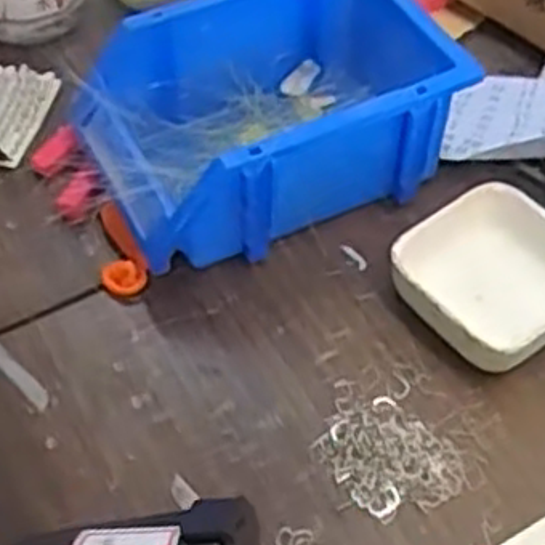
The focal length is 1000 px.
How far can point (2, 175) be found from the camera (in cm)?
56.0

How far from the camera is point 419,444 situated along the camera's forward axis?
0.454 m

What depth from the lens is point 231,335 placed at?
497 mm

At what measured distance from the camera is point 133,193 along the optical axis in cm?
48.2

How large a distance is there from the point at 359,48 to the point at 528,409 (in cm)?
24.1

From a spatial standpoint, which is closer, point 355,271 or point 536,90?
point 355,271

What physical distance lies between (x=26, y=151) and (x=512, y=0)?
0.976ft

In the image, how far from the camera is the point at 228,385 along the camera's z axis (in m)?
0.478

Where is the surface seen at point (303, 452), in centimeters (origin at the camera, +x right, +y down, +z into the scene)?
(1.4, 8.2, 45.5)

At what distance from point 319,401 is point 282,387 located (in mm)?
19

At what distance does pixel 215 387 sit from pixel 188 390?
0.013 m

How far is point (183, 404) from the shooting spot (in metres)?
0.470

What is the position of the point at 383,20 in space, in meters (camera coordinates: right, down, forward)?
(0.064, -0.146, 0.588)

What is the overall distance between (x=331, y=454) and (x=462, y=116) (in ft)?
0.755

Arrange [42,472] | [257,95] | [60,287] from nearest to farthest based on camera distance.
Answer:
[42,472] → [60,287] → [257,95]

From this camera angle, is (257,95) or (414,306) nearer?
(414,306)

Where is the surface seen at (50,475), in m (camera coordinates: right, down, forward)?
(-0.101, 0.092, 0.447)

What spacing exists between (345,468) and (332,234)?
0.138 meters

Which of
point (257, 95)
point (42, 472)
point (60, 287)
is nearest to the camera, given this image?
point (42, 472)

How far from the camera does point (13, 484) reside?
0.443 metres

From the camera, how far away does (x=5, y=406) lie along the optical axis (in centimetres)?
46.5

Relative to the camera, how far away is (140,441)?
1.508ft

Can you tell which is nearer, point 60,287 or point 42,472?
point 42,472
